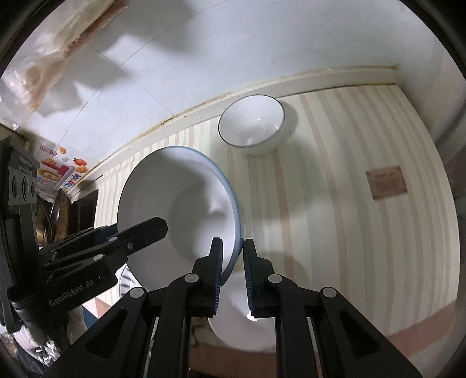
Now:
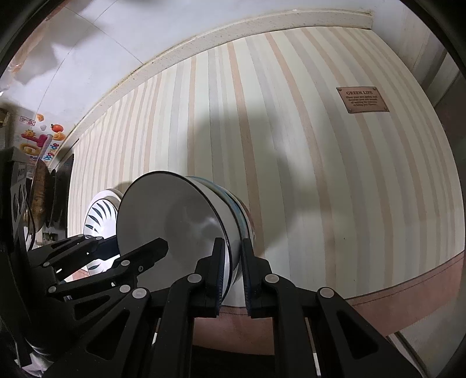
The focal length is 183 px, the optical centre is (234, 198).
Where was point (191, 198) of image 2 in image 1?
hidden
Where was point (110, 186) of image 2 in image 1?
hidden
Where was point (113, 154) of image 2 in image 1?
hidden
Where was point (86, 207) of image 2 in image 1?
hidden
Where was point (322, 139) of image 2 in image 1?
[349, 226]
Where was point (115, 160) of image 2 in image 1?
hidden
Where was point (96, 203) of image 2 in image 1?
hidden
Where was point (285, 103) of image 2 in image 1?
[321, 189]
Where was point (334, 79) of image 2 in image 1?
[364, 160]
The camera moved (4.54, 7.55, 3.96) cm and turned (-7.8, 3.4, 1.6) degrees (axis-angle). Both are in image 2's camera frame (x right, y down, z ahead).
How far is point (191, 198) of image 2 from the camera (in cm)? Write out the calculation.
Match in image 1: hidden, so can't triangulate
Depth by eye ≈ 17.5 cm
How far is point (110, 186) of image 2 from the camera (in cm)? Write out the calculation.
Match in image 1: hidden, so can't triangulate
Depth by eye ≈ 32.0 cm
